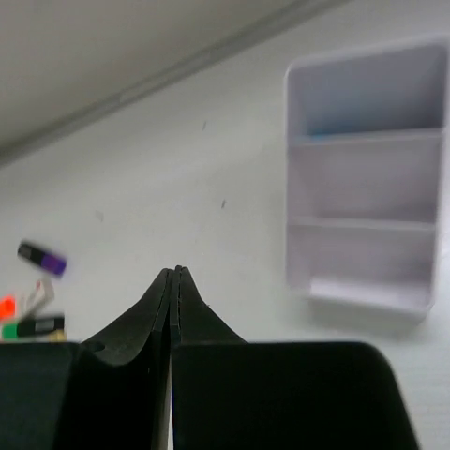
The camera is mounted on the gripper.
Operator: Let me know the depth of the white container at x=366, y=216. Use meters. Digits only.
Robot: 0.309
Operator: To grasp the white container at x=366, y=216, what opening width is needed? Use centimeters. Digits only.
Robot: 10.1
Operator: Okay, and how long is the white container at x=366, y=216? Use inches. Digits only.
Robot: 7.6
